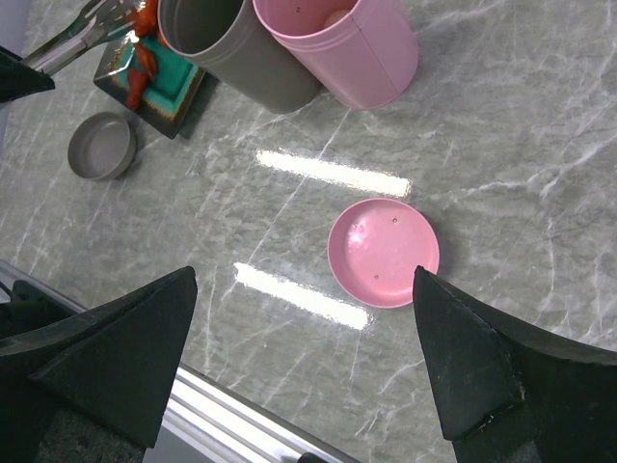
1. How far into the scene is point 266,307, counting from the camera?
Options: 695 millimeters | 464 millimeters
464 millimeters
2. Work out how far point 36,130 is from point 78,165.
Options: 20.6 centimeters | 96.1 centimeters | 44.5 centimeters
20.6 centimeters
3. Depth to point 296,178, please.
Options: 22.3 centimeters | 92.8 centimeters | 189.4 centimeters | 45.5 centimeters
45.5 centimeters
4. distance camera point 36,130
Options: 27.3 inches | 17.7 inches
27.3 inches
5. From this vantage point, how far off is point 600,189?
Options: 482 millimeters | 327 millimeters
327 millimeters
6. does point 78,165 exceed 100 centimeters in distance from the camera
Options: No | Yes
No
